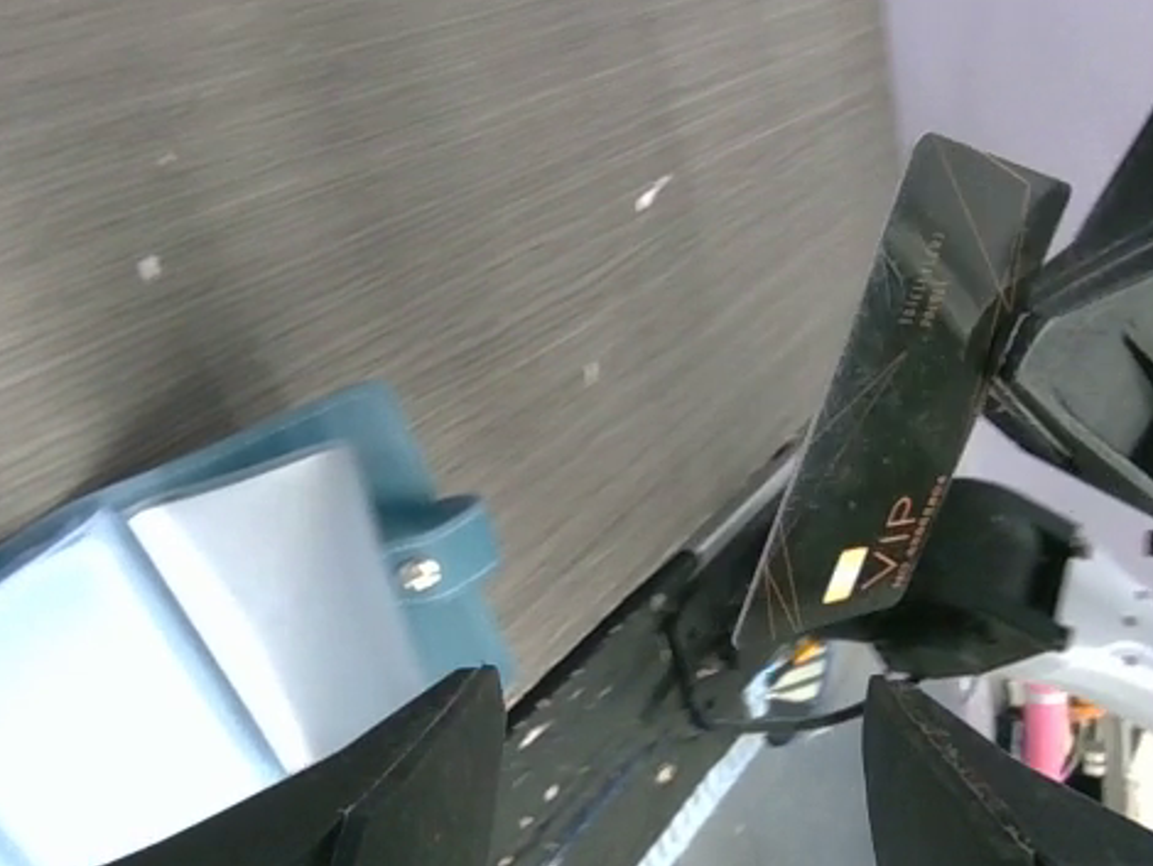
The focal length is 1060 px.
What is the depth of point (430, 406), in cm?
36.0
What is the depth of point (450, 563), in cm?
27.7
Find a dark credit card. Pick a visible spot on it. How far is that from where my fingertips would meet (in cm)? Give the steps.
Where the fingertips would meet: pixel (673, 686), depth ~ 14.9 cm
Dark credit card: pixel (975, 214), depth ~ 16.2 cm
Ahead = object depth - fingertip depth = 16.2 - 14.9 = 1.3 cm
Right of the fingertips ~ 4.6 cm
Down from the fingertips ~ -7.1 cm
Total distance = sqrt(ahead**2 + right**2 + down**2) = sqrt(1.3**2 + 4.6**2 + (-7.1)**2) = 8.6 cm
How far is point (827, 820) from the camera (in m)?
0.655
